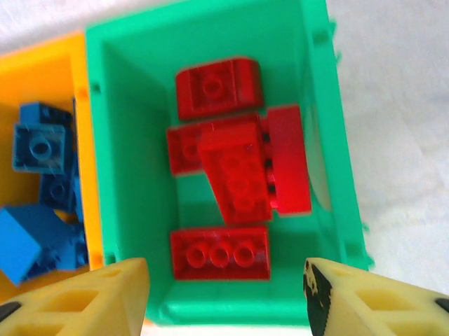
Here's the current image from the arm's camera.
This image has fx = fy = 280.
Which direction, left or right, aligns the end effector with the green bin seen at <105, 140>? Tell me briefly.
In this image, the green bin seen at <105, 140> sits on the gripper's left.
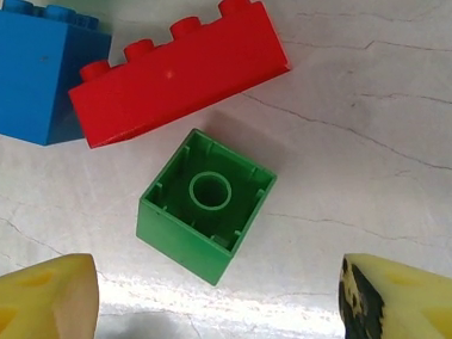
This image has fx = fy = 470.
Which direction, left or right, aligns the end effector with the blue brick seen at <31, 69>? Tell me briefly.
In this image, the blue brick seen at <31, 69> sits on the gripper's left.
